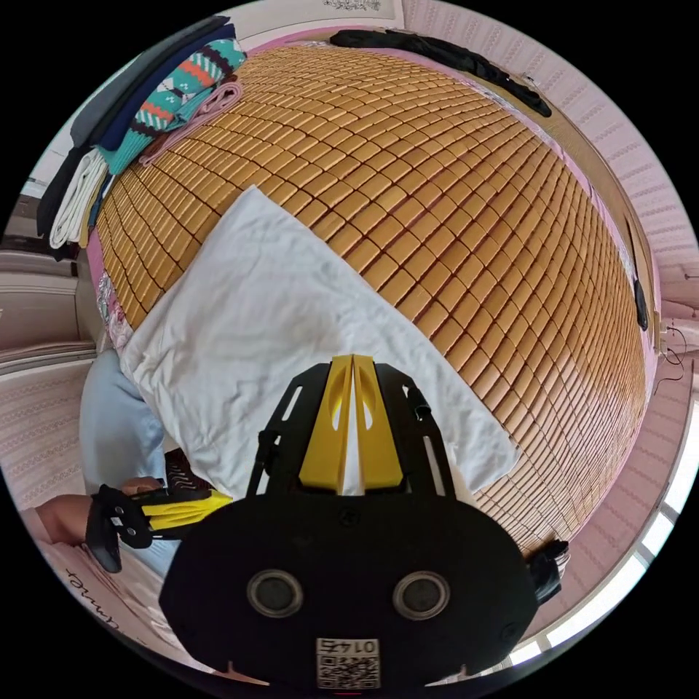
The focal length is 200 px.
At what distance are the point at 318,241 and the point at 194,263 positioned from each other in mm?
126

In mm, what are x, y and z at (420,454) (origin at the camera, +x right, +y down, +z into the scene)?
(25, 34, 63)

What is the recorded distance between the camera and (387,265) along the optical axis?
0.588ft

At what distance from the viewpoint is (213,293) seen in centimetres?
16.2

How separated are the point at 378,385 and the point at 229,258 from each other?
0.564ft

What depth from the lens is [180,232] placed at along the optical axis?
173mm

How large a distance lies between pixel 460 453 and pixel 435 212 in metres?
0.25

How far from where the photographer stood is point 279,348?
0.579ft

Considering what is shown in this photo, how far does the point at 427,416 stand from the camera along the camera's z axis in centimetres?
7.7

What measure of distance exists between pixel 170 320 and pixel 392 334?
0.22 metres

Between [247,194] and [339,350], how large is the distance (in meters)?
0.18

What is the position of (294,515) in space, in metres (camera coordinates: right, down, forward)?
(-0.014, 0.042, 0.044)

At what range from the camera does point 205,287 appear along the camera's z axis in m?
0.16

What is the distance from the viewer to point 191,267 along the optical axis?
15.8 centimetres

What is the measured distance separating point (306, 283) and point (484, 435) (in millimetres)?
224

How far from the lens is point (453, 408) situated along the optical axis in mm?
175

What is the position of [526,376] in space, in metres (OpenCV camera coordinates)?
(0.210, 0.023, 0.183)

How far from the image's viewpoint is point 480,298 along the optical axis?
0.18 metres
